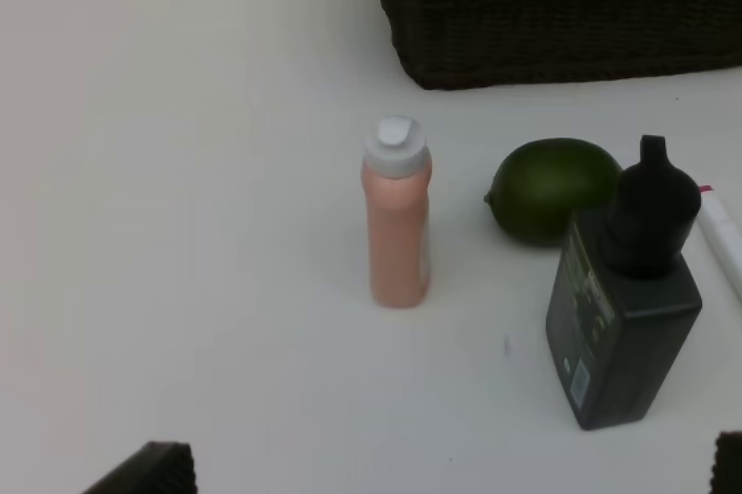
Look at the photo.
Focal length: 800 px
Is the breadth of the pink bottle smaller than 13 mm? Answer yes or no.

no

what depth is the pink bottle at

Depth: 381 mm.

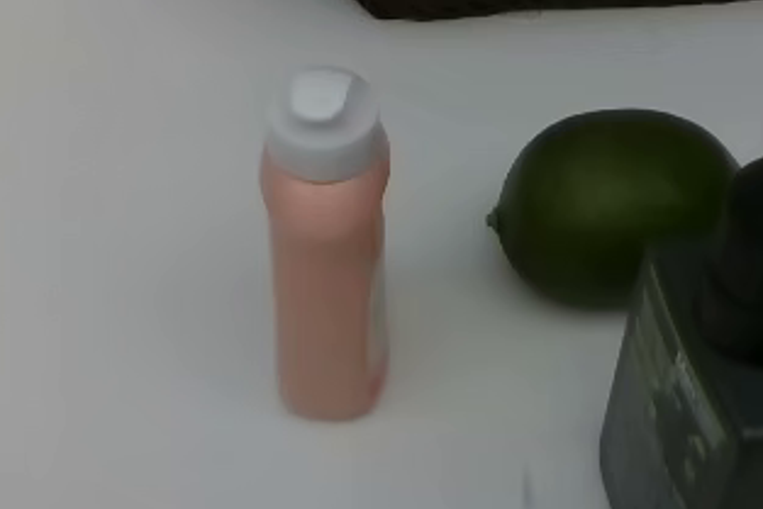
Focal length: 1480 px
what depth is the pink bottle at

Depth: 371 mm.

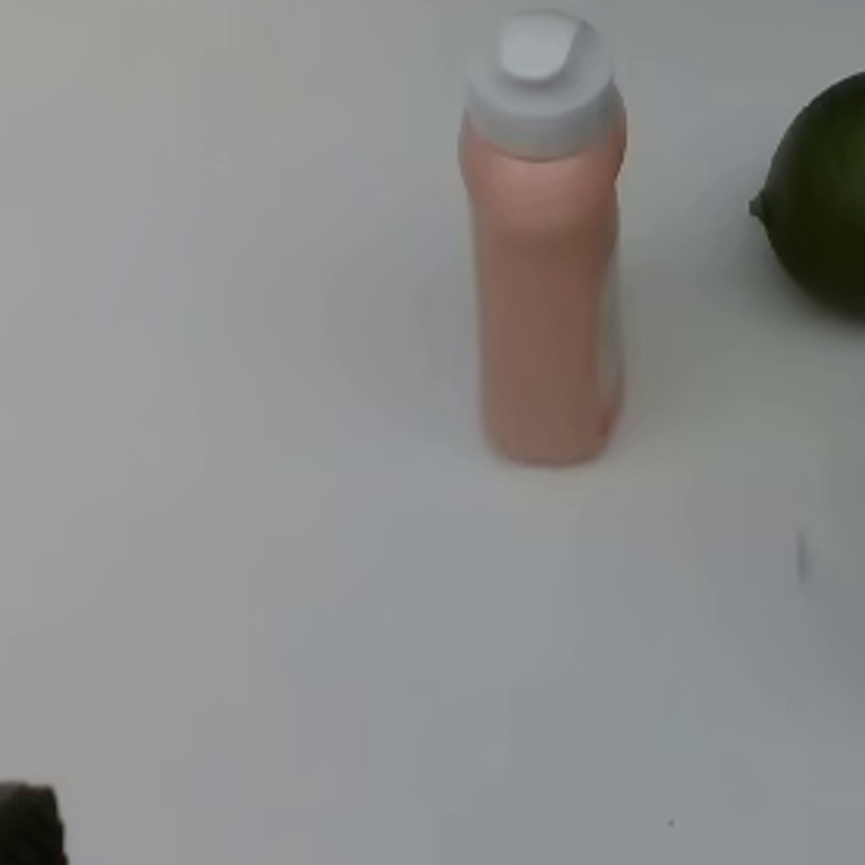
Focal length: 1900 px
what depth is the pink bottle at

Depth: 373 mm.

